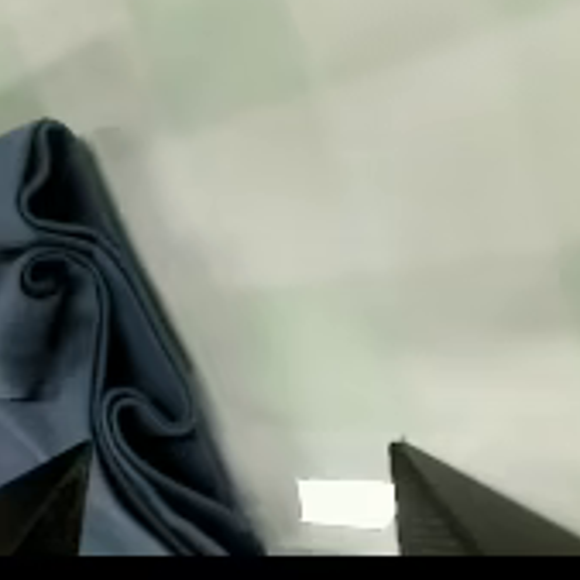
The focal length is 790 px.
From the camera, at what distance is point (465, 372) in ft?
0.60

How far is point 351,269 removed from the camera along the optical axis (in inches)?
7.31

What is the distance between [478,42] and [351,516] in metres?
0.14

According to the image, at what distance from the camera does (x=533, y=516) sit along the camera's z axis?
151mm

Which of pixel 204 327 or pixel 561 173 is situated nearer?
pixel 561 173

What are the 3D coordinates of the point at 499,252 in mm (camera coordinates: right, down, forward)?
(43, -8, 164)

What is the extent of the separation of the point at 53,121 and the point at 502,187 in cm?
11.8

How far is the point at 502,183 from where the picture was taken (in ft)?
0.51

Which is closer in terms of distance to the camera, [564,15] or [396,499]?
[564,15]

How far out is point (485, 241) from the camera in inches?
6.47

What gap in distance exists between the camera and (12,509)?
0.478 ft

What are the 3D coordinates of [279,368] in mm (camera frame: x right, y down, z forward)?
(-3, 22, 214)

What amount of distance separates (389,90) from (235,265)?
0.07 meters

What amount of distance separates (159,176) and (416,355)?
8.0 centimetres

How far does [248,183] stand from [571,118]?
0.07m

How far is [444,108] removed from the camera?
155mm

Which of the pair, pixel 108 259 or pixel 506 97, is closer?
pixel 506 97

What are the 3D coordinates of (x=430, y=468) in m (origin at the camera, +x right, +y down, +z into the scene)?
(0.031, 0.040, 0.177)

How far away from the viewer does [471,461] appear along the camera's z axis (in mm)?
194

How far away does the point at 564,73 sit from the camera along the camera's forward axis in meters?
0.14

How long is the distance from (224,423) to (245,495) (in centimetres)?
2.8
